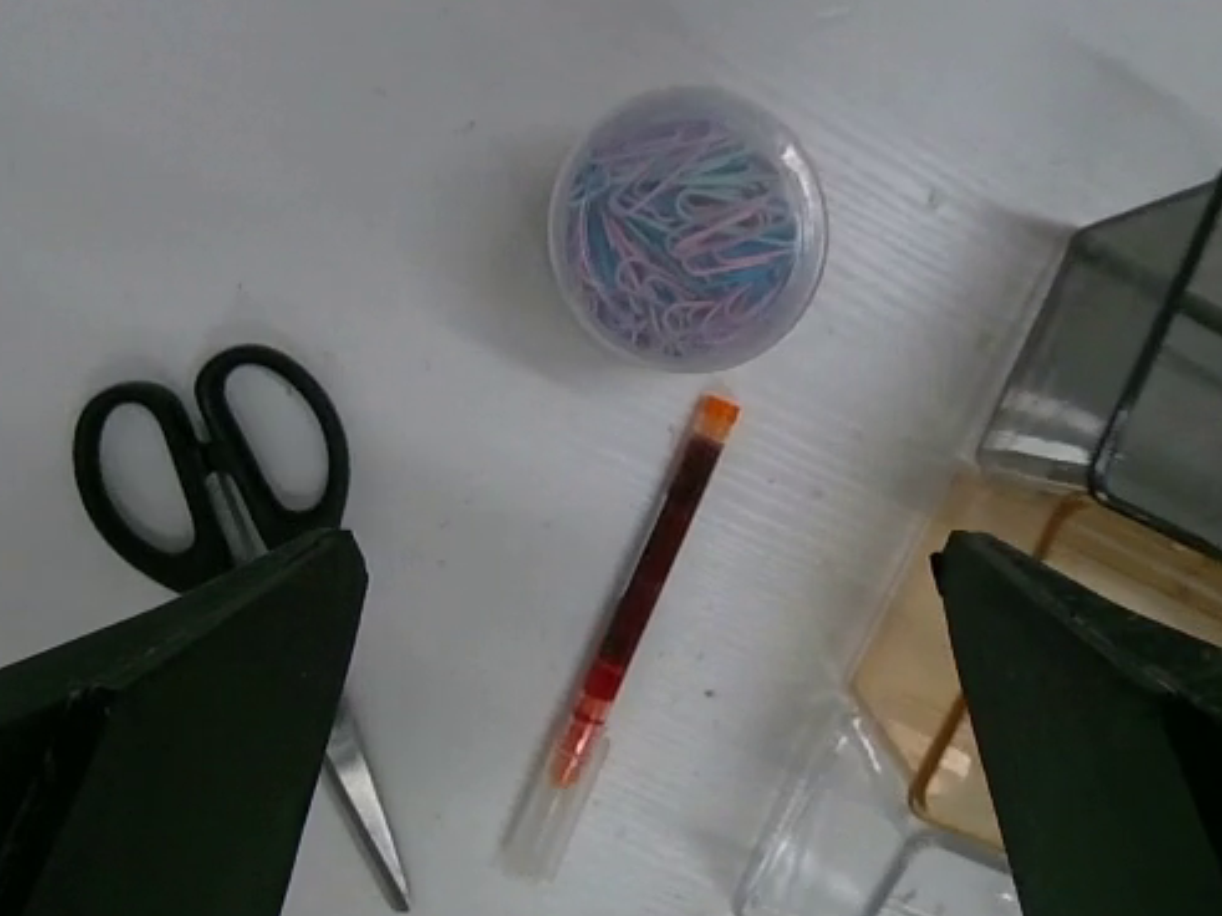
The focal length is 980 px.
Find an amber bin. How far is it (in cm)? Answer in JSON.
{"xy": [909, 690], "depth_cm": 24.7}
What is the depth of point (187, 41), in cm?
23.2
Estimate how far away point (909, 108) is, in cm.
25.6
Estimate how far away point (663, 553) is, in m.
0.257
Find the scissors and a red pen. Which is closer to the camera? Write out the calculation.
Scissors: at (217, 469), depth ≈ 24.0 cm
Red pen: at (538, 840), depth ≈ 26.8 cm
Depths: 24.0 < 26.8
Answer: scissors
